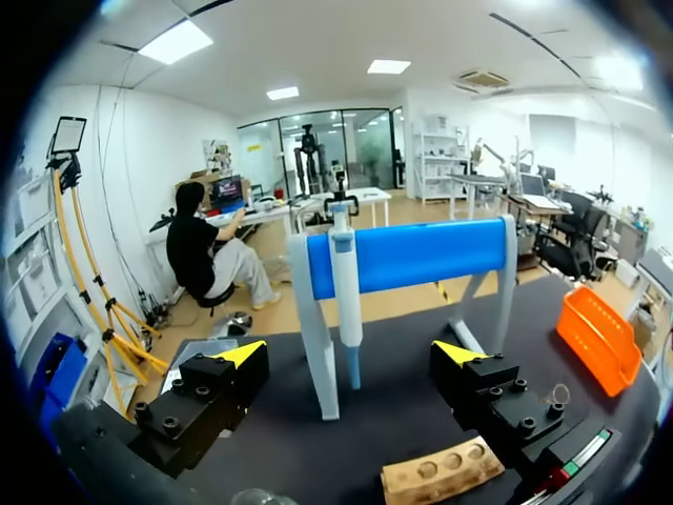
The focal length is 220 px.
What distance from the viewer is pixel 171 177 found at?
2201 millimetres

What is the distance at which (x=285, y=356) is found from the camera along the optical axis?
16.32 inches

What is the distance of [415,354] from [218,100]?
4696 mm

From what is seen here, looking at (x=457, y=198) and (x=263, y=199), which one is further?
(x=457, y=198)

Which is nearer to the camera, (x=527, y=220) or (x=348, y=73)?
(x=527, y=220)

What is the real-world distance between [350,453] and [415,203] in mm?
4472

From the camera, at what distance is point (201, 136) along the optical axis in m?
2.860

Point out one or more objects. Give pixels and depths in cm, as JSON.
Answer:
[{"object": "pipette", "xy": [345, 283], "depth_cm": 21.1}]

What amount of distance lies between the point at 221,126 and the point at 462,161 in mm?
5249

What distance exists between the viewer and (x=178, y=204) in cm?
113.6

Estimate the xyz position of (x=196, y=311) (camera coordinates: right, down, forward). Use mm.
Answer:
(-1463, 465, 1759)

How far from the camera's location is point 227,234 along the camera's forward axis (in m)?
1.370

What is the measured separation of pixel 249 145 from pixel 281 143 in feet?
2.793

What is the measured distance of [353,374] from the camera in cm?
25.1

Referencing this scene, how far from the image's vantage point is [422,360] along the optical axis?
1.240 feet

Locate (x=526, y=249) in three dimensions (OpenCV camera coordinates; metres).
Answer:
(2.033, -0.157, 1.953)

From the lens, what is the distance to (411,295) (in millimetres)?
1780

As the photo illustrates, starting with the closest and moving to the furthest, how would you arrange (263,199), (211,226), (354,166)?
(211,226) < (263,199) < (354,166)
